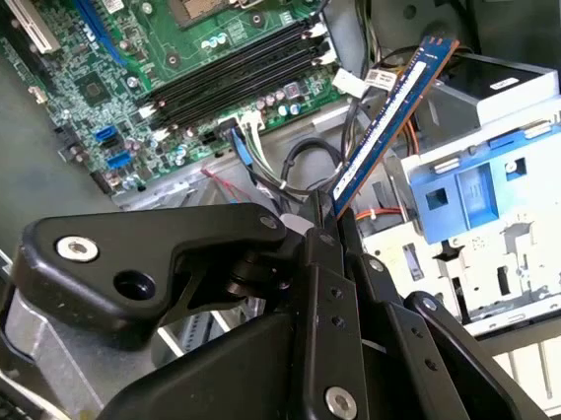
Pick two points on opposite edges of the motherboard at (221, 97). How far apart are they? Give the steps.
Physical span: about 25.0 cm
Endpoints: (35, 97), (339, 97)
Span in pixels = 339 - 35 = 304 px
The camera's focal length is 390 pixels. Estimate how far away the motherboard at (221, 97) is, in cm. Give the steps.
Depth = focal length * physical span / span in pixels = 390 * 25.0 / 304 = 32.1 cm
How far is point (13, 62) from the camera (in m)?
0.31
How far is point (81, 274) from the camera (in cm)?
6.5
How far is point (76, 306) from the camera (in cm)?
6.4
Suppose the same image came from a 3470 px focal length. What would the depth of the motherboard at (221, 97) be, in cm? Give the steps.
Depth = focal length * physical span / span in pixels = 3470 * 25.0 / 304 = 285.4 cm
